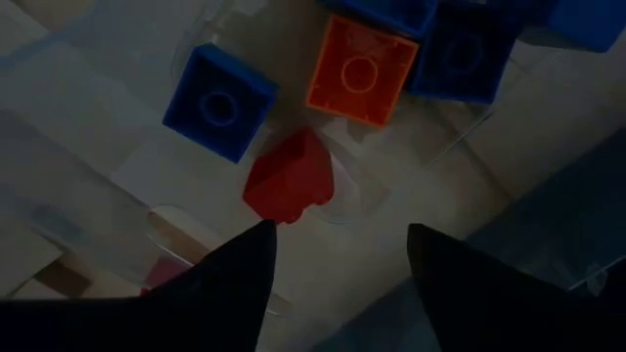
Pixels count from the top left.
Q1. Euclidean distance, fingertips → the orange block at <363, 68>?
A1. 0.058 m away.

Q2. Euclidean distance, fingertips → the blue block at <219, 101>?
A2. 0.067 m away.

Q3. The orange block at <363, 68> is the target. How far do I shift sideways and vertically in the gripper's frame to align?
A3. The gripper should go 0.007 m right and 0.052 m up.

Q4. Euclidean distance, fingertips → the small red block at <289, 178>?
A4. 0.030 m away.

